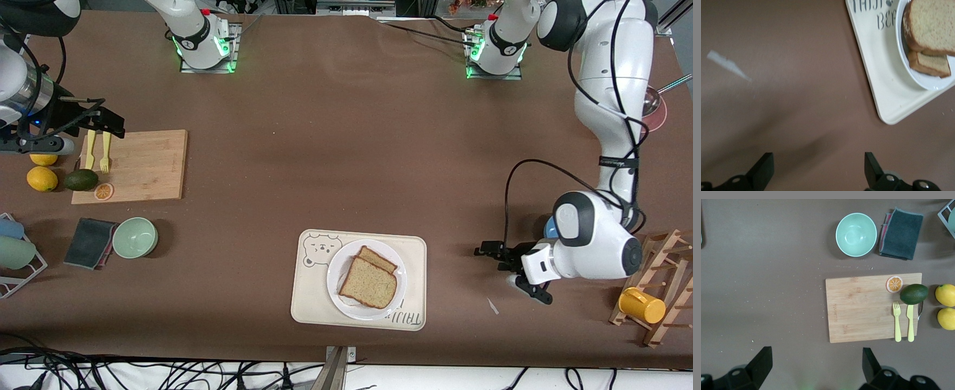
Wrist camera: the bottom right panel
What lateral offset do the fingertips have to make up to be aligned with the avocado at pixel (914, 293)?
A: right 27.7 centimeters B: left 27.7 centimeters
A
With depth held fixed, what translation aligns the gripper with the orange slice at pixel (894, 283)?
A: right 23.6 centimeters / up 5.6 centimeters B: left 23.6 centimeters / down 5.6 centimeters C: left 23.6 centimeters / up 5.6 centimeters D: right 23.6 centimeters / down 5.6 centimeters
A
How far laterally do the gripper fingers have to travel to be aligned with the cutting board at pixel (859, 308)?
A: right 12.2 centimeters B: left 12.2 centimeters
A
